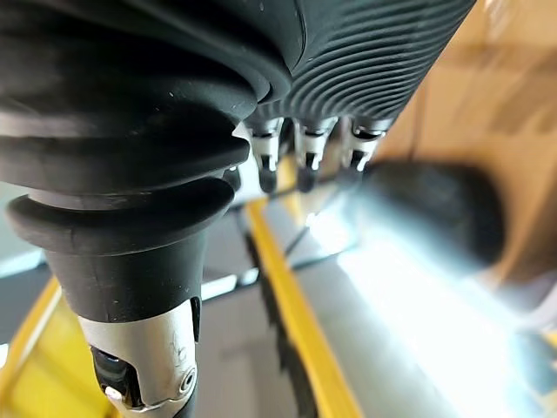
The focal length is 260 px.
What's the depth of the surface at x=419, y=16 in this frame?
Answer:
~6.4 centimeters
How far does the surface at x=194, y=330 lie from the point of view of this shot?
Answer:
~9.7 centimeters
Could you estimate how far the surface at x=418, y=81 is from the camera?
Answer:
~9.1 centimeters
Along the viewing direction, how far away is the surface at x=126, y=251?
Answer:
~6.3 centimeters
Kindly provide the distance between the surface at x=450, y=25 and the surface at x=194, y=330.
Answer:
~12.1 centimeters
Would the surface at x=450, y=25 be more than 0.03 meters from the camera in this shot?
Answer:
Yes
